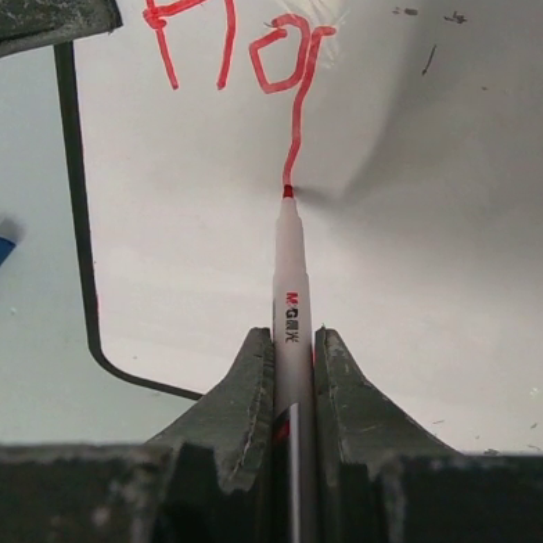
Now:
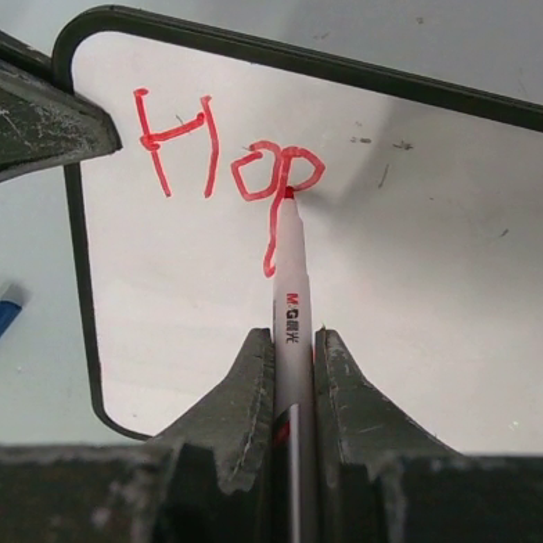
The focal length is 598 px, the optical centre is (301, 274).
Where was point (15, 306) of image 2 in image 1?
[8, 243]
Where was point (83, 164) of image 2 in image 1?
[77, 44]
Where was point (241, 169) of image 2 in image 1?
[261, 52]
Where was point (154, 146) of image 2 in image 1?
[159, 22]
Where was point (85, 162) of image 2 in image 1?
[79, 42]
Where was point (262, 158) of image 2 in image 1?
[286, 37]
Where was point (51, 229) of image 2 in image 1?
[47, 160]
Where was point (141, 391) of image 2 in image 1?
[144, 329]
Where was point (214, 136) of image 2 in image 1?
[230, 8]
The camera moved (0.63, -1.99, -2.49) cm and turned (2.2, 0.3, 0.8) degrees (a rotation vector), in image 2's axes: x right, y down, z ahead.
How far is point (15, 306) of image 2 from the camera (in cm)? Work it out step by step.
Match in image 1: (8, 243)
Lens distortion: small
Corrected for the turn = (8, 243) rotated by (-2.2, -0.3, -0.8) degrees = (4, 270)
Shift in y = 270 - 306 = -36 px
Pixels from centre = 270 - 274 = -4 px
Depth = (focal length * move down - pixels from centre * move ahead) / shift = (598 * (-1.99) - (-4) * (-2.49)) / (-36) = (-1190.02 - 9.96) / (-36) = -1199.98 / (-36) = 33.3 cm
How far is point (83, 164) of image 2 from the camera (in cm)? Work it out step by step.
Match in image 1: (77, 44)
Lens distortion: small
Corrected for the turn = (77, 44) rotated by (-2.2, -0.3, -0.8) degrees = (74, 73)
Shift in y = 73 - 164 = -91 px
Pixels from centre = 73 - 274 = -201 px
Depth = (focal length * move down - pixels from centre * move ahead) / shift = (598 * (-1.99) - (-201) * (-2.49)) / (-91) = (-1190.02 - 500.49) / (-91) = -1690.51 / (-91) = 18.6 cm
